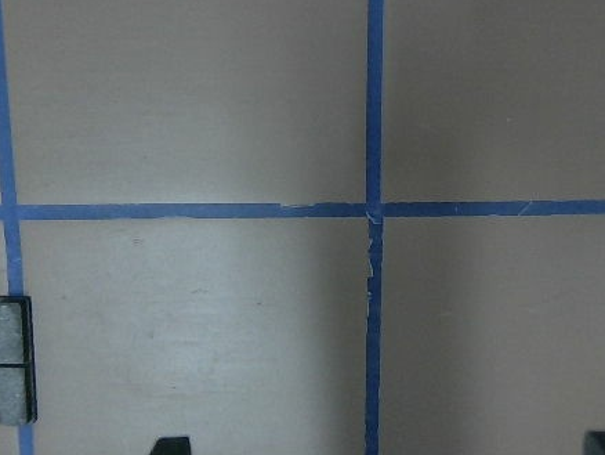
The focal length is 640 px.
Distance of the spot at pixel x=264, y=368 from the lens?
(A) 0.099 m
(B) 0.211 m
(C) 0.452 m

(C) 0.452 m

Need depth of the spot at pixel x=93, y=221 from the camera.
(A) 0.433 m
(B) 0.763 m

(A) 0.433 m

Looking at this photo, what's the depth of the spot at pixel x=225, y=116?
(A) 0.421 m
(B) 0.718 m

(A) 0.421 m

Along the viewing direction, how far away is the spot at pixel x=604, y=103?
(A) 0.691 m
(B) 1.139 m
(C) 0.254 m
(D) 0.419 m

(D) 0.419 m

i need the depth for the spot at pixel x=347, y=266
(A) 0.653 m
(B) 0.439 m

(B) 0.439 m

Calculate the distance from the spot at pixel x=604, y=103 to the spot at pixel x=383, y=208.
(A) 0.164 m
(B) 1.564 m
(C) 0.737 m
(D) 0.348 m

(A) 0.164 m

